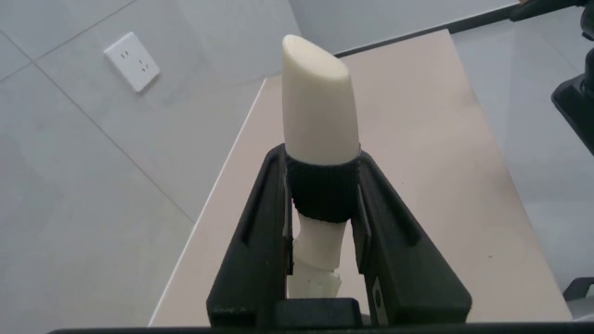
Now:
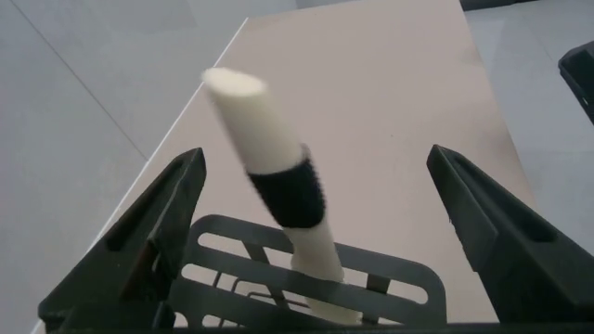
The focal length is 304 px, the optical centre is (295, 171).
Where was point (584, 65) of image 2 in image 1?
[573, 101]
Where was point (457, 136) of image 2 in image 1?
[461, 179]
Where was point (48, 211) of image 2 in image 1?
[122, 280]
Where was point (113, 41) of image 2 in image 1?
[160, 131]
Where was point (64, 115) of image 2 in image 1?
[129, 200]
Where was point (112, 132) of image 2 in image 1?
[165, 205]
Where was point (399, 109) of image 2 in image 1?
[407, 157]
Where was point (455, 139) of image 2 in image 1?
[460, 182]
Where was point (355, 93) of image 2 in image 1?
[366, 144]
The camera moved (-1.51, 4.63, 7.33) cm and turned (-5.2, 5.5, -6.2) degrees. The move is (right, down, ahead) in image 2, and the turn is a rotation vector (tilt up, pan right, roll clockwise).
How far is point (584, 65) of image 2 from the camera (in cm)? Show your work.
In image 1: (573, 101)
Lens distortion: small
Corrected for the turn = (573, 101) rotated by (5.2, -5.5, 6.2) degrees = (535, 106)
Parallax in x = 535 − 584 = -49 px
Pixels from centre = 535 − 295 = 240 px
Depth = (focal length × move right − pixels from centre × move ahead) / parallax = (304 × (-1.51) − 240 × 7.33) / (-49) = (-459.04 − 1759.2) / (-49) = -2218.24 / (-49) = 45.3 cm
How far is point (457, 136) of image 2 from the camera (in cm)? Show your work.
In image 1: (461, 179)
Lens distortion: small
Corrected for the turn = (461, 179) rotated by (5.2, -5.5, 6.2) degrees = (425, 167)
Parallax in x = 425 − 457 = -32 px
Pixels from centre = 425 − 295 = 130 px
Depth = (focal length × move right − pixels from centre × move ahead) / parallax = (304 × (-1.51) − 130 × 7.33) / (-32) = (-459.04 − 952.9) / (-32) = -1411.94 / (-32) = 44.1 cm
